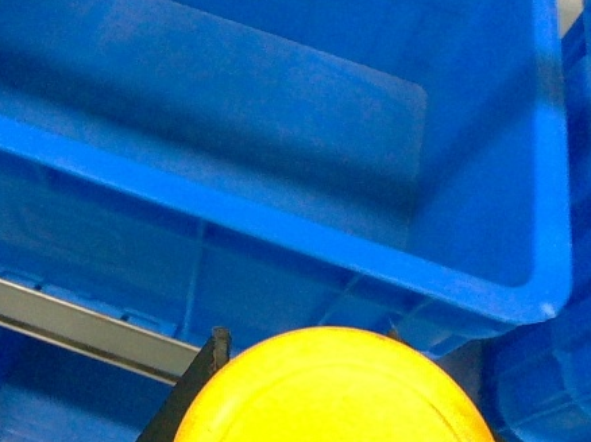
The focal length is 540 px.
How much larger is the depth of the point at (424, 302) than that of the point at (298, 341)?
Options: 4.1 centimeters | 27.2 centimeters | 14.5 centimeters | 7.7 centimeters
14.5 centimeters
Find the distance between the point at (143, 54) and the point at (439, 121).
Options: 8.3 centimeters | 25.6 centimeters | 14.6 centimeters
25.6 centimeters
Which one's nearer, the point at (234, 367) or the point at (522, 317)?
Options: the point at (522, 317) | the point at (234, 367)
the point at (234, 367)
Compute the norm of the vector from the point at (424, 302) to the point at (234, 367).
Options: 8.8 centimeters | 4.9 centimeters | 15.9 centimeters | 28.6 centimeters
15.9 centimeters
Guess how far the point at (439, 121) is from the lens.
Options: 45.1 centimeters | 70.3 centimeters
45.1 centimeters
